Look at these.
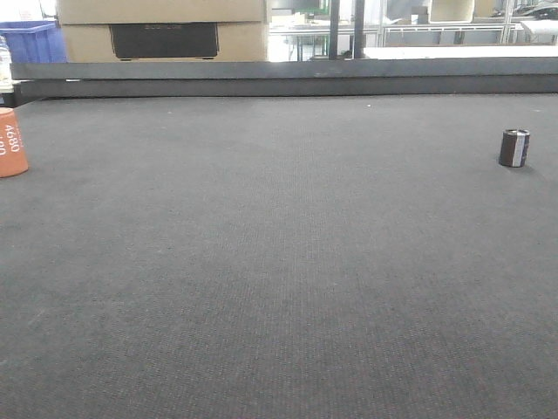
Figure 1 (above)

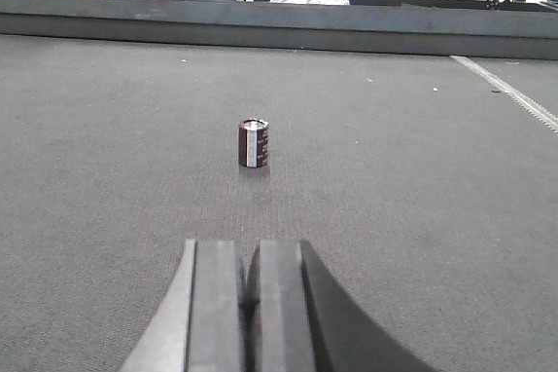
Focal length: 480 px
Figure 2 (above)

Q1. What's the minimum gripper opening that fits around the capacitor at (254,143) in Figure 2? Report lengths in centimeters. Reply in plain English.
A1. The capacitor at (254,143) in Figure 2: about 2.9 cm.

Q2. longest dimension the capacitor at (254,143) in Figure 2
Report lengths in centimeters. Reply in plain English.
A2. It's 4.9 cm long.

